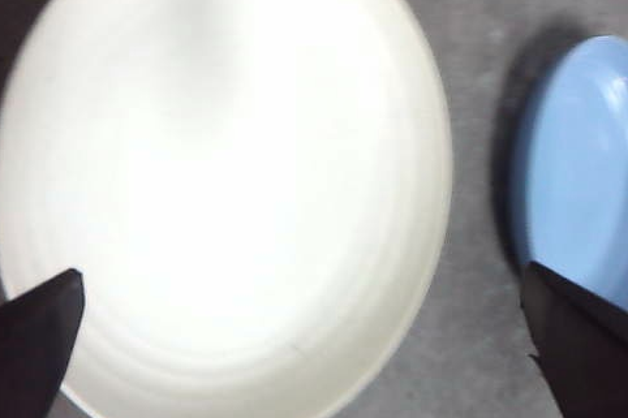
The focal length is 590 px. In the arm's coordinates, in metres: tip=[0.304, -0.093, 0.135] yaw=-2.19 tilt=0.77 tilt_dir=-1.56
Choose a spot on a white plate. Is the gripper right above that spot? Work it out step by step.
White plate: at (224, 164)
Going straight down, the gripper lands at: (116, 241)
Error right in the image: about 0.044 m
Error up in the image: about 0.028 m
Image right, in the arm's axes = (cos(yaw), sin(yaw)) = (cos(-2.19), sin(-2.19)) = (-0.580, -0.814)
Image up, in the arm's axes = (-sin(yaw), cos(yaw)) = (0.814, -0.580)
Move = error right * image right + error up * image up = 0.044 * (-0.580, -0.814) + 0.028 * (0.814, -0.580) = (-0.003, -0.052) m
Target = tip + move = (0.304, -0.093) + (-0.003, -0.052) = (0.301, -0.145) m
Distance to move = sqrt((-0.003)^2 + (-0.052)^2) = 0.052 m
Lined up (within 0.02 m)? 0.052 >= 0.02, so no
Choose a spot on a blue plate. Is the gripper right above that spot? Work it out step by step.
Blue plate: at (594, 167)
Going straight down, the gripper lands at: (116, 241)
Error right in the image: about 0.344 m
Error up in the image: about 0.029 m
Image right, in the arm's axes = (cos(yaw), sin(yaw)) = (cos(-2.19), sin(-2.19)) = (-0.580, -0.814)
Image up, in the arm's axes = (-sin(yaw), cos(yaw)) = (0.814, -0.580)
Move = error right * image right + error up * image up = 0.344 * (-0.580, -0.814) + 0.029 * (0.814, -0.580) = (-0.176, -0.297) m
Target = tip + move = (0.304, -0.093) + (-0.176, -0.297) = (0.128, -0.390) m
Distance to move = sqrt((-0.176)^2 + (-0.297)^2) = 0.345 m
Lined up (within 0.02 m)? 0.345 >= 0.02, so no
